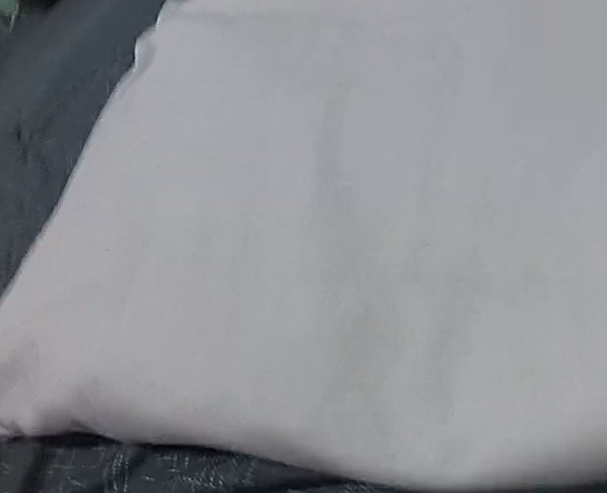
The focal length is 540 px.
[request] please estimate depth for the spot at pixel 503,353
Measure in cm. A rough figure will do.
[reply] roughly 11 centimetres
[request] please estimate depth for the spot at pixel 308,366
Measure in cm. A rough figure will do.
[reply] roughly 13 centimetres
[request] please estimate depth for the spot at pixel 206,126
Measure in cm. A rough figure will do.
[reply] roughly 22 centimetres
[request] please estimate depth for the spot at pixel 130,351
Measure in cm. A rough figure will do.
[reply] roughly 17 centimetres
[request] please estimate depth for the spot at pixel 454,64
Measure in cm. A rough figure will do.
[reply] roughly 17 centimetres
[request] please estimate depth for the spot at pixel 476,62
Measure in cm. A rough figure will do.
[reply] roughly 17 centimetres
